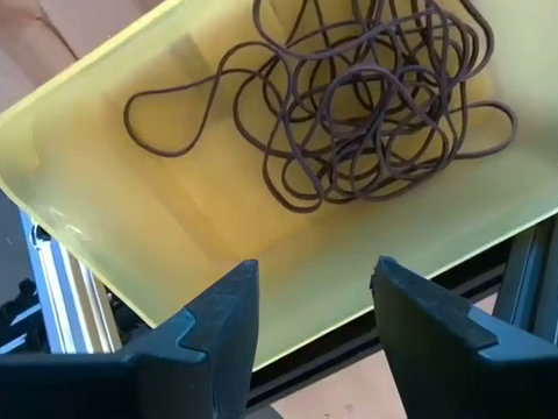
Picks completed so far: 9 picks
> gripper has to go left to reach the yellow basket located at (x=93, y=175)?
Yes
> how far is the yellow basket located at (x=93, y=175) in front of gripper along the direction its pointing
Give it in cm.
Around 5.4 centimetres
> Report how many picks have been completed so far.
So far, 9 picks have been completed.
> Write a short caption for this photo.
Gripper above tangled brown cord in yellow bin
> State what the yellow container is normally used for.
It is normally used for holding or storing items.
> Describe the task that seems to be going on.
The gripper seems to be reaching into a bin to pick up or put down a tangled cord.
